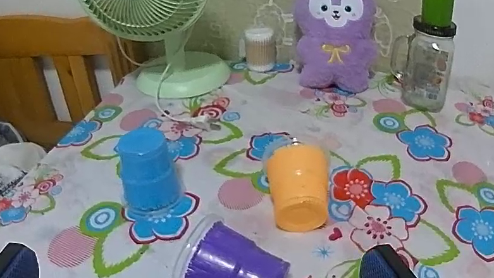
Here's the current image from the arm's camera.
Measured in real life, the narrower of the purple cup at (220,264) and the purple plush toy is the purple cup.
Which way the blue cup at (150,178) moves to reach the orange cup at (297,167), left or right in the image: right.
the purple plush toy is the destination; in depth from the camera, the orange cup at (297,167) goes farther
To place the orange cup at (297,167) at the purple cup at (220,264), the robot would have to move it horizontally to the left in the image.
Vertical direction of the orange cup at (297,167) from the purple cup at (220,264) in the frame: up
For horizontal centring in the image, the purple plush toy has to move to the left.
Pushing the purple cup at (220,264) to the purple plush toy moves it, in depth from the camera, farther
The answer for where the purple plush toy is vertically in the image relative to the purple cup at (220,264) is up.
